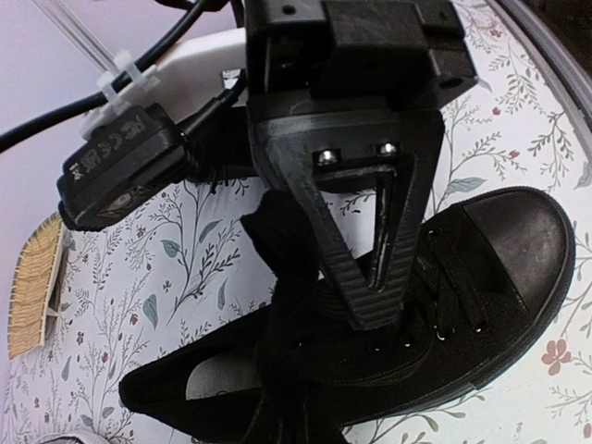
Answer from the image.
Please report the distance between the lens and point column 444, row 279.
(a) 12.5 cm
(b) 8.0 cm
(a)
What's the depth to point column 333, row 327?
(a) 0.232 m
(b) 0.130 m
(b)
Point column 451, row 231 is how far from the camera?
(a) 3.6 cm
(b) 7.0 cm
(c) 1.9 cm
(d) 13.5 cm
(d)
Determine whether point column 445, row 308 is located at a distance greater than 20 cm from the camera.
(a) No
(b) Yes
(a)
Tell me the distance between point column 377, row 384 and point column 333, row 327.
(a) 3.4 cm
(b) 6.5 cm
(a)
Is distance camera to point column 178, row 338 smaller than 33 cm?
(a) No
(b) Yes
(b)
